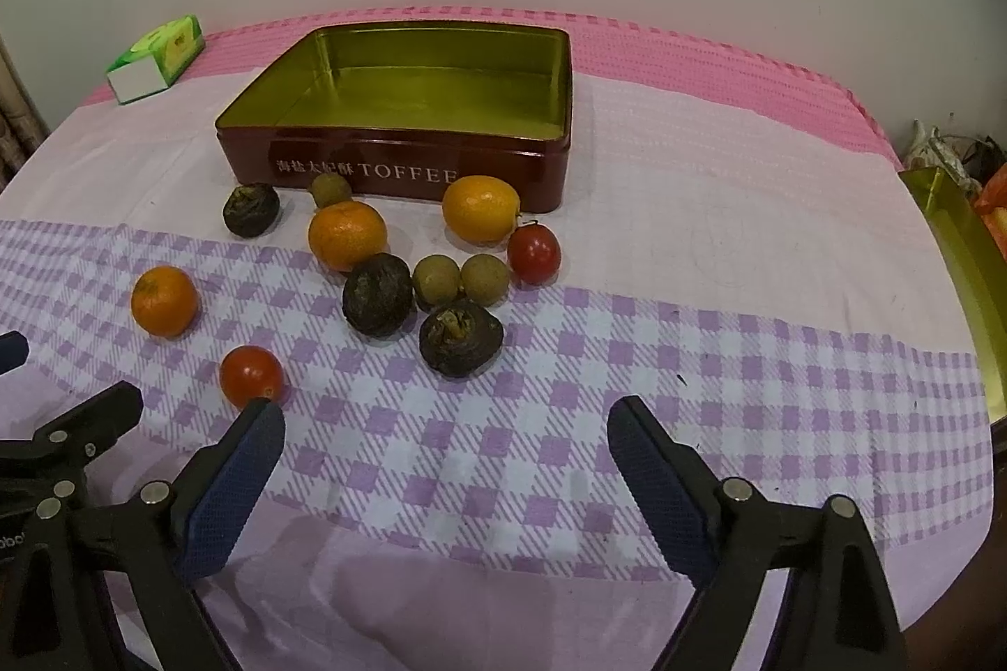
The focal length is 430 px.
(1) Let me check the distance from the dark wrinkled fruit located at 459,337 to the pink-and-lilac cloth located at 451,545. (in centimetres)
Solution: It's about 9 cm.
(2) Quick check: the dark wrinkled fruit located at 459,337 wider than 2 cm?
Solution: Yes.
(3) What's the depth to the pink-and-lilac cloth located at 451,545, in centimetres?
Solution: Around 15 cm.
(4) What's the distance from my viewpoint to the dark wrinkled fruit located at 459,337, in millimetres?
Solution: Approximately 183 mm.
